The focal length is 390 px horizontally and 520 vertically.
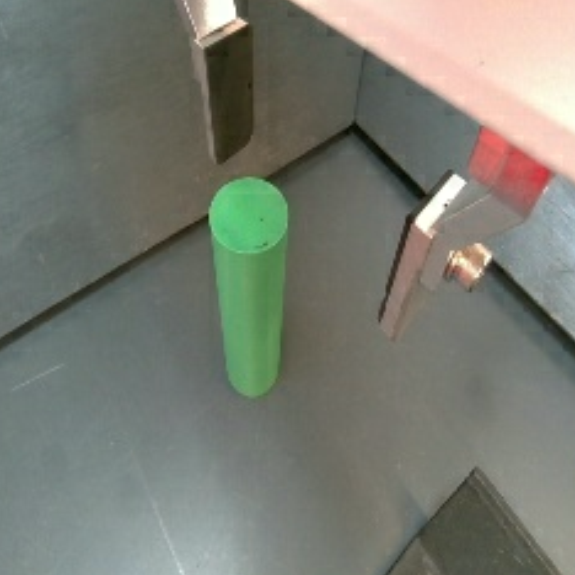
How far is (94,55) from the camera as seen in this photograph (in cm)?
23.8

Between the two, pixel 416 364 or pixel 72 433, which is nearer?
pixel 72 433

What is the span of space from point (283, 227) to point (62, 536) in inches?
6.40

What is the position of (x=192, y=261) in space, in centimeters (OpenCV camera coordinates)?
(-6.7, -1.4, 27.3)

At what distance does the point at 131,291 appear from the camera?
0.847 ft

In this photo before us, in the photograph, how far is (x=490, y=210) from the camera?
0.315ft

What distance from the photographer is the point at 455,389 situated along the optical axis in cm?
23.9

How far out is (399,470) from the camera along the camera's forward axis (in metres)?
0.21

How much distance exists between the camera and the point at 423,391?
23.7 centimetres

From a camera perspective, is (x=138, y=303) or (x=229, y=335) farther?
(x=138, y=303)

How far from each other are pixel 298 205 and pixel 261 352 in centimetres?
13.0

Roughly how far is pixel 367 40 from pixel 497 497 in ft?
0.55

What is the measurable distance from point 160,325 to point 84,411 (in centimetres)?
5.8

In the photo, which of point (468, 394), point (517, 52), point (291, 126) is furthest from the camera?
point (291, 126)

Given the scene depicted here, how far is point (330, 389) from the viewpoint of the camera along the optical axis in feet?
0.77

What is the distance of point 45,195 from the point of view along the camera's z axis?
0.762 feet

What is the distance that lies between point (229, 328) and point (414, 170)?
0.20m

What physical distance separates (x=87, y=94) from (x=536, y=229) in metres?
0.30

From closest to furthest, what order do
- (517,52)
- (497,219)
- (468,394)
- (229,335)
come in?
(517,52), (497,219), (229,335), (468,394)

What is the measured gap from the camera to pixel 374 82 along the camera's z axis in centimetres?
32.9

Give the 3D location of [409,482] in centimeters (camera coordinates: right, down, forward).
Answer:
(6.7, 8.1, 21.2)

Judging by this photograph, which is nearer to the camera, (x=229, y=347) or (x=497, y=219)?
(x=497, y=219)

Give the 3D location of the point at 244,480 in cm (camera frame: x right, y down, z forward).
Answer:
(-2.3, 7.9, 20.7)
